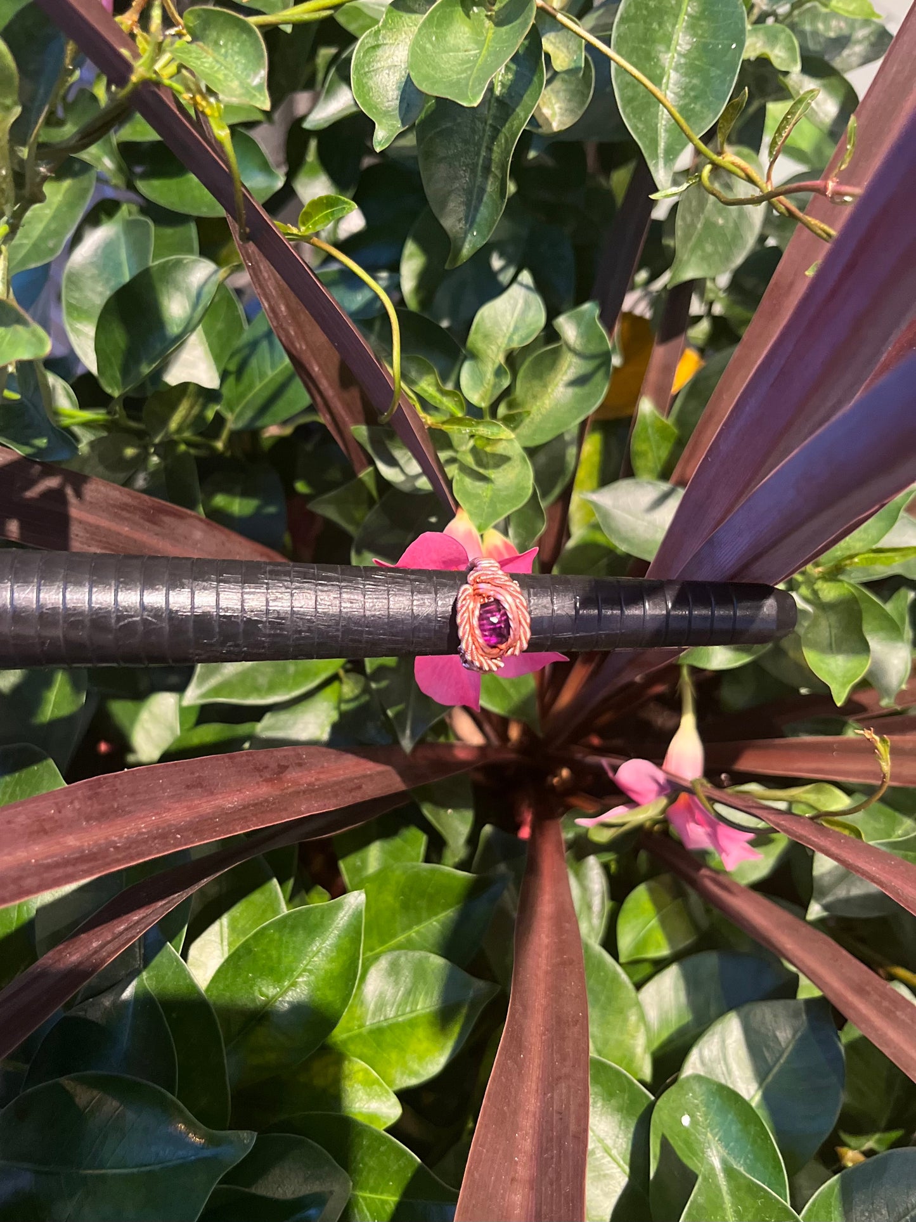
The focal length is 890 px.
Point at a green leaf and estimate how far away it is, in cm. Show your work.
Pixel: (478, 151)
Edge pixels: (446, 264), (532, 30)
Size in the image = √((532 − 446)² + (264 − 30)²) = 249 px
True size ≈ 6.7 cm
Distance = focal length × true size ÷ size in the image = 890 × 6.7 ÷ 249 = 23.9 cm
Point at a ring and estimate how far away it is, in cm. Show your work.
Pixel: (491, 617)
Edge pixels: (490, 672), (491, 560)
Size in the image = √((491 − 490)² + (672 − 560)²) = 112 px
True size ≈ 2.4 cm
Distance = focal length × true size ÷ size in the image = 890 × 2.4 ÷ 112 = 19.1 cm
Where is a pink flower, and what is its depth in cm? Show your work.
Pixel: (461, 556)
Edge pixels: (461, 510), (473, 708)
Size in the image = √((473 − 461)² + (708 − 510)²) = 198 px
True size ≈ 5.2 cm
Distance = focal length × true size ÷ size in the image = 890 × 5.2 ÷ 198 = 23.4 cm
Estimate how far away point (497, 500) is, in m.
0.255
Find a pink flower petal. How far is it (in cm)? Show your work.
Pixel: (433, 552)
Edge pixels: (376, 560), (466, 552)
Size in the image = √((466 − 376)² + (560 − 552)²) = 90 px
True size ≈ 2.2 cm
Distance = focal length × true size ÷ size in the image = 890 × 2.2 ÷ 90 = 21.8 cm
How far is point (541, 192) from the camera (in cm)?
30.9
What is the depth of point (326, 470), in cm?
32.8
